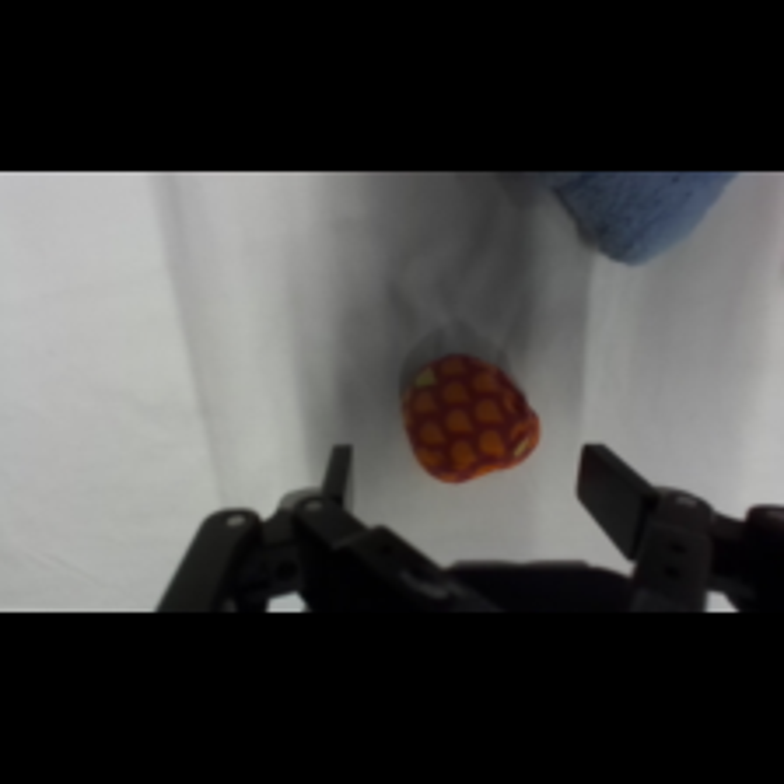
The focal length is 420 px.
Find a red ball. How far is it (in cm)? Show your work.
Position in the image: (467, 418)
Opposite edges: (448, 354), (488, 474)
Size in the image = √((488 − 448)² + (474 − 354)²) = 126 px
Real size ≈ 6.2 cm
Depth = focal length × real size ÷ size in the image = 420 × 6.2 ÷ 126 = 20.7 cm
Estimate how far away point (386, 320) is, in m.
0.225
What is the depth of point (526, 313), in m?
0.221
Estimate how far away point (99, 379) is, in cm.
24.3
